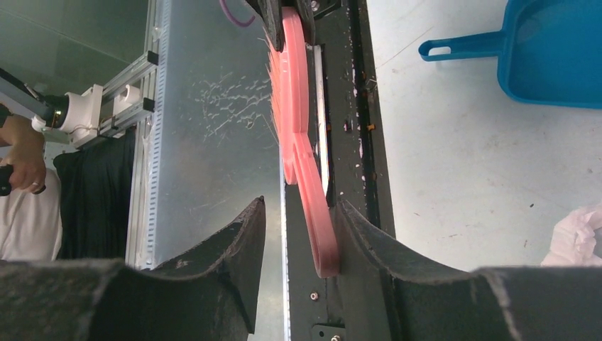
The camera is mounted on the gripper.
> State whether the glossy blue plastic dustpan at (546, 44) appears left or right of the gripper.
Right
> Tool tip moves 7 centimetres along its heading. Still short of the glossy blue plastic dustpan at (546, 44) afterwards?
Yes
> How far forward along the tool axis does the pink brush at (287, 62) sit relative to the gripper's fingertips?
6.7 centimetres
